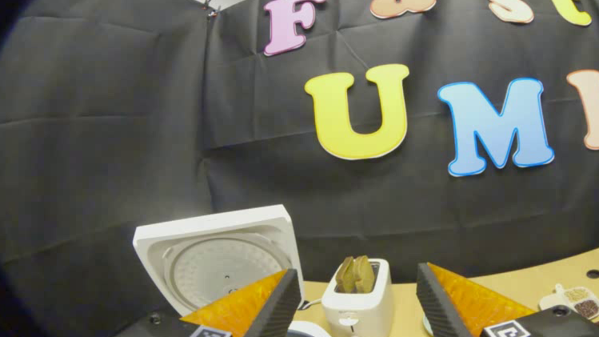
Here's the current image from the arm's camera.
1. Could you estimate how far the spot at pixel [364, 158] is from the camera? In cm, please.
About 82.9 cm
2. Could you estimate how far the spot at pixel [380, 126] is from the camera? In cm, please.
About 80.7 cm
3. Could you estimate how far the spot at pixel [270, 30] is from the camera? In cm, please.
About 97.0 cm
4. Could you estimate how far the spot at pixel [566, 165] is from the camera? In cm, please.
About 48.0 cm
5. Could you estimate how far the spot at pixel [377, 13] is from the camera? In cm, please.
About 75.9 cm
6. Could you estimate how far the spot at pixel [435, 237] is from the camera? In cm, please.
About 73.4 cm
